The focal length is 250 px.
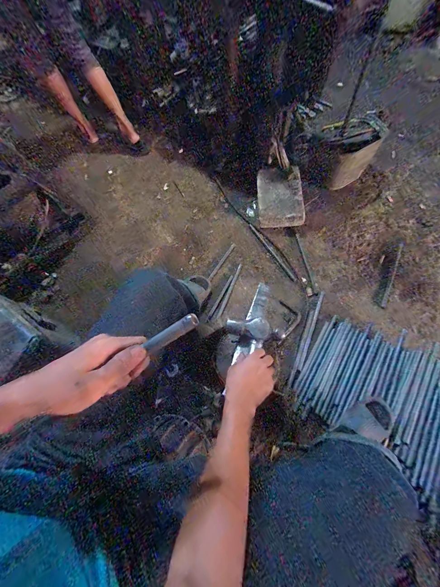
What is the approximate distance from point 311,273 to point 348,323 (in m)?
0.255

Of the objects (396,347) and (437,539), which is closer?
(437,539)

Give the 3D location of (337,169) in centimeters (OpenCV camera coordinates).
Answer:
(56.1, -59.4, 120.4)

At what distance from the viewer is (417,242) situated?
114.6 cm

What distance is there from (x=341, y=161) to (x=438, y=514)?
1.306m

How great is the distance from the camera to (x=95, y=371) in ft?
0.854

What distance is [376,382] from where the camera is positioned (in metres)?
0.815

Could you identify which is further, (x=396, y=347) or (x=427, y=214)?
(x=427, y=214)

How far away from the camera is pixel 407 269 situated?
3.597ft

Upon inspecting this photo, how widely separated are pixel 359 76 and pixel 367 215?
567 mm

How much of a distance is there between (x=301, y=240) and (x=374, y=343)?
52.0 centimetres

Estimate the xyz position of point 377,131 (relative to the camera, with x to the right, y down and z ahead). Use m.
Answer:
(0.692, -0.712, 1.106)

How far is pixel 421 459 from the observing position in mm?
701

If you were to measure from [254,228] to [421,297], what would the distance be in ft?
2.482

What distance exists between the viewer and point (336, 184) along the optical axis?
1.226 meters

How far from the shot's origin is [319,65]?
101.4cm

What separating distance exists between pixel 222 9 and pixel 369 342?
132.8 centimetres

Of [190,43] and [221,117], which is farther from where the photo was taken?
[221,117]

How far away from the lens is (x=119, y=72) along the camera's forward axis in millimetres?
1190

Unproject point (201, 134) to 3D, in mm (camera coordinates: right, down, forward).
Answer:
(-94, -817, 1296)

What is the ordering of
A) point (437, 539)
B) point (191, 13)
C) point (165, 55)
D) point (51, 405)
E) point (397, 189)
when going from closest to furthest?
point (51, 405), point (437, 539), point (191, 13), point (165, 55), point (397, 189)

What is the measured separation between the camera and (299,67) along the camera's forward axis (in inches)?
40.80

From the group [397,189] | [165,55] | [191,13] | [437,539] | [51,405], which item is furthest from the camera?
[397,189]
